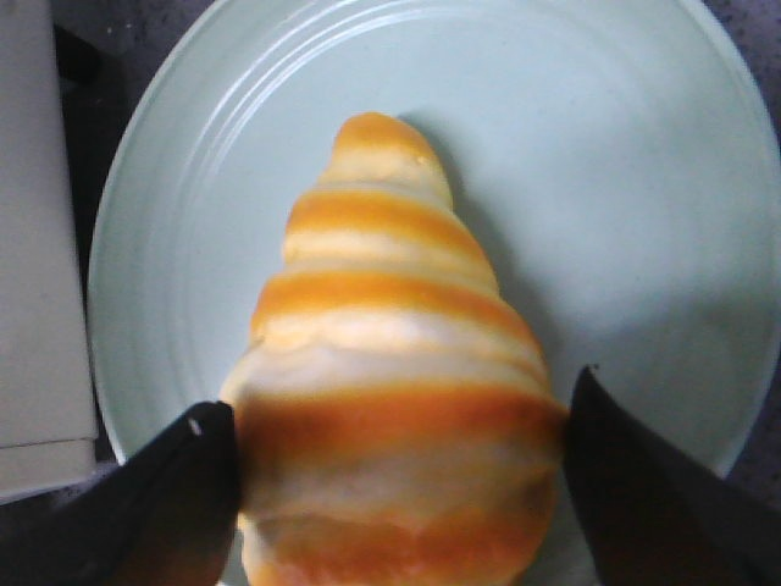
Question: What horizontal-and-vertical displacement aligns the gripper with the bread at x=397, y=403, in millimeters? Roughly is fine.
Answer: left: 1 mm, then up: 11 mm

